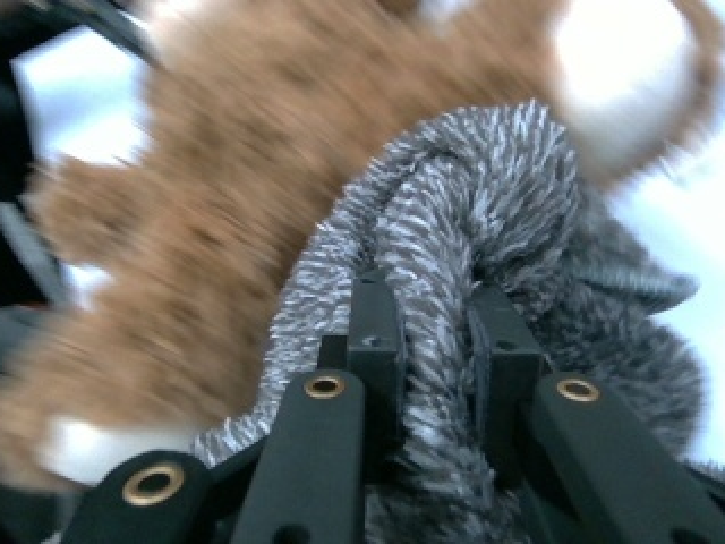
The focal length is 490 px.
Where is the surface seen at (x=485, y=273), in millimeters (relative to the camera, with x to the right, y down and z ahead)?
(27, 0, 108)

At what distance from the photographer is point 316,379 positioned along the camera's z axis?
0.07m

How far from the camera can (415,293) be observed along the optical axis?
0.297ft

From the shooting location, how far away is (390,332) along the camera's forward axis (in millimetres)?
80

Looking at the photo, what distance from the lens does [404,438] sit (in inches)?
3.02

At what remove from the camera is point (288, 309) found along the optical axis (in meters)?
0.12

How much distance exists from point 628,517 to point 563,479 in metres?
0.01

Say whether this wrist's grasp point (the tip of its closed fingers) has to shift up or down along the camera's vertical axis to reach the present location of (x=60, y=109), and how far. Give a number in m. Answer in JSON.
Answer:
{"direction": "up", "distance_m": 0.149}

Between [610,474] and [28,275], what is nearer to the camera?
[610,474]

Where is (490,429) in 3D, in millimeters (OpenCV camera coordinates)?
(20, 25, 78)

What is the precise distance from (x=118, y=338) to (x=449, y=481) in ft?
0.39

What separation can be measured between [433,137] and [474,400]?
0.06m

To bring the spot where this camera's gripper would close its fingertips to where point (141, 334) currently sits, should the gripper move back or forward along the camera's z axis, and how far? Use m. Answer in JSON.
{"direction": "forward", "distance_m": 0.039}

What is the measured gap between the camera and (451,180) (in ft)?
0.35

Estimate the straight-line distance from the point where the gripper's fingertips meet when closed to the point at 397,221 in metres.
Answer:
0.02

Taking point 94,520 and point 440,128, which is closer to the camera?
point 94,520

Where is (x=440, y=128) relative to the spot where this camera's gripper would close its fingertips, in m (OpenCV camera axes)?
(0.007, -0.040, 0.003)

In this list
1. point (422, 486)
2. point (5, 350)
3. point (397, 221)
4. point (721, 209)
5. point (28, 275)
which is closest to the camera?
point (422, 486)

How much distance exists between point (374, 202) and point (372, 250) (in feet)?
0.05

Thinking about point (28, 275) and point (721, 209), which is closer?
point (721, 209)

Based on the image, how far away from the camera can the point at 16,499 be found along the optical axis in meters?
0.29

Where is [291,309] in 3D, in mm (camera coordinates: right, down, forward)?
(-17, 9, 119)

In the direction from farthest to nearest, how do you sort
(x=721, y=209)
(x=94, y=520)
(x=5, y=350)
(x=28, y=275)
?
(x=28, y=275) > (x=5, y=350) > (x=721, y=209) > (x=94, y=520)

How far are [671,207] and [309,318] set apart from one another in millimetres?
199

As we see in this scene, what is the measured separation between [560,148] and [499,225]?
27 millimetres

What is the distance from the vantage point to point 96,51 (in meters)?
0.50

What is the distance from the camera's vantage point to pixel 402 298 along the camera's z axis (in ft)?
0.30
